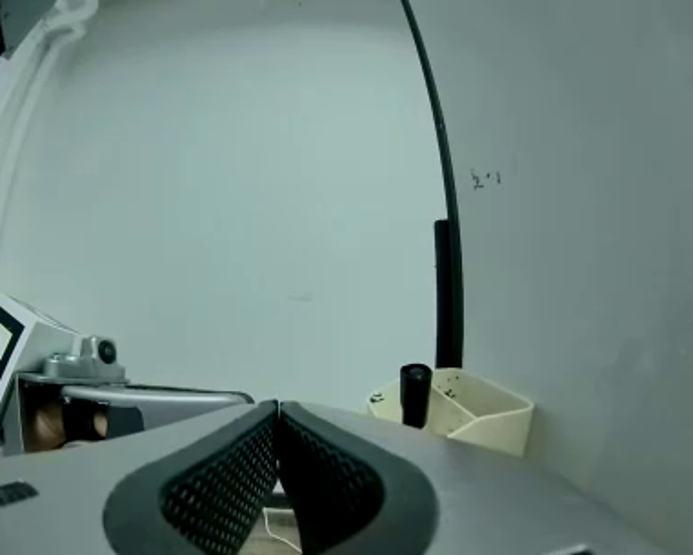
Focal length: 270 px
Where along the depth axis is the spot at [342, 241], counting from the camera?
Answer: Approx. 138.2cm.
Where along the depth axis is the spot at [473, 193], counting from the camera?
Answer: Approx. 28.9cm.
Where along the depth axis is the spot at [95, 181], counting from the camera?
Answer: Approx. 111.8cm.
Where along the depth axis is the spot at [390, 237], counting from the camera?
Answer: Approx. 143.0cm.
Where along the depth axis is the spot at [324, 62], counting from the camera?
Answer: Approx. 142.6cm.
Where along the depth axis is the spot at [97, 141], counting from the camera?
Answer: Approx. 112.1cm.
